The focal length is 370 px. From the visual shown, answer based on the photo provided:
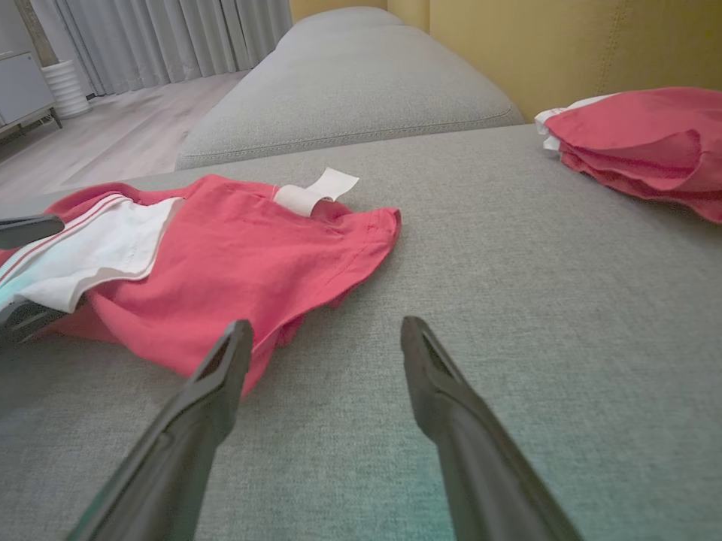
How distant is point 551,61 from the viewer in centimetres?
56.7

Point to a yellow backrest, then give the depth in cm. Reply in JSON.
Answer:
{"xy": [591, 46], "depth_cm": 49.7}

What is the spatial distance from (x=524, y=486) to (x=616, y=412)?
9.9 centimetres

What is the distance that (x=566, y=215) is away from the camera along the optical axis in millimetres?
230

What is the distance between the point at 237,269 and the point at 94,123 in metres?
2.916

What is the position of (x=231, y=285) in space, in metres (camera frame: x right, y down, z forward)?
(-0.058, 0.006, 0.161)

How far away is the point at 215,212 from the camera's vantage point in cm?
20.8

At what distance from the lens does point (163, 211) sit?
0.222 m

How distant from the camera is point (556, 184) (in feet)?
0.861

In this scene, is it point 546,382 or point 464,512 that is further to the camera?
point 546,382

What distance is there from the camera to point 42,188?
147.2cm

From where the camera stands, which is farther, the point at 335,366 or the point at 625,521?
the point at 335,366

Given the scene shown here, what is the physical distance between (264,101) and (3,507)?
63.1 centimetres

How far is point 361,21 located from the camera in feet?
5.201

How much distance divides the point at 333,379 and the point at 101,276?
0.387ft

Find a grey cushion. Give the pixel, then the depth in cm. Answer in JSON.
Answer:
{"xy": [343, 83], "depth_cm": 64.5}

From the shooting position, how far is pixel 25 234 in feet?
0.523

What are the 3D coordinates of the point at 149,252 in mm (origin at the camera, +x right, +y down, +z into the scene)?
(-114, -10, 190)

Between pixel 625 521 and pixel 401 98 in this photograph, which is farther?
pixel 401 98
